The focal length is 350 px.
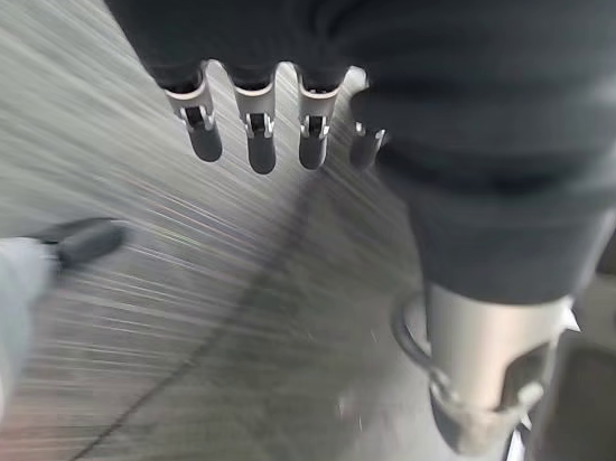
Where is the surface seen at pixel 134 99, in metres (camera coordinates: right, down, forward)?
(-0.280, -0.213, 0.574)

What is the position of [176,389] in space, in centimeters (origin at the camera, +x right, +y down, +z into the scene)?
(-26.4, 32.0, 69.9)

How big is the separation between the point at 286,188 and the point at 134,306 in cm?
38.6

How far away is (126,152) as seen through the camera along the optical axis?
1.897 ft

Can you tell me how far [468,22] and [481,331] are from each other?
0.058 metres

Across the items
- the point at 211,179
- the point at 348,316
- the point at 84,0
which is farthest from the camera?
the point at 348,316

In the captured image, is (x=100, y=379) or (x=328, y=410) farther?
(x=328, y=410)

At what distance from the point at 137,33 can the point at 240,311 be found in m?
0.734

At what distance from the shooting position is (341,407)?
1.067m

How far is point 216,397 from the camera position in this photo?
2.507ft

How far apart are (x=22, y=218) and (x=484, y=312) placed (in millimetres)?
623

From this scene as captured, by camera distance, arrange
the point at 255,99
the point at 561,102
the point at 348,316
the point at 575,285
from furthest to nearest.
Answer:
the point at 348,316 → the point at 255,99 → the point at 575,285 → the point at 561,102

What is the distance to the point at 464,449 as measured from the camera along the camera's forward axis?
0.328 ft

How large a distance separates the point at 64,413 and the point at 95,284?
219 millimetres

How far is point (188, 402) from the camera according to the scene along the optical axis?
0.722 m

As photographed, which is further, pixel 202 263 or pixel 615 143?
pixel 202 263

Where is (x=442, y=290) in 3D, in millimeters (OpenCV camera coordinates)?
(29, 13, 76)

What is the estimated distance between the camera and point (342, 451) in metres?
1.106

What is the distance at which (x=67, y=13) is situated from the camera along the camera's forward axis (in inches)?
19.75

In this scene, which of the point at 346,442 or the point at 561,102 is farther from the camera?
the point at 346,442

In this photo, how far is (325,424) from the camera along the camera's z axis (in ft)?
3.374

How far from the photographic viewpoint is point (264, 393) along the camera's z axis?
0.854m

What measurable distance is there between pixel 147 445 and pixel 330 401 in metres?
0.525
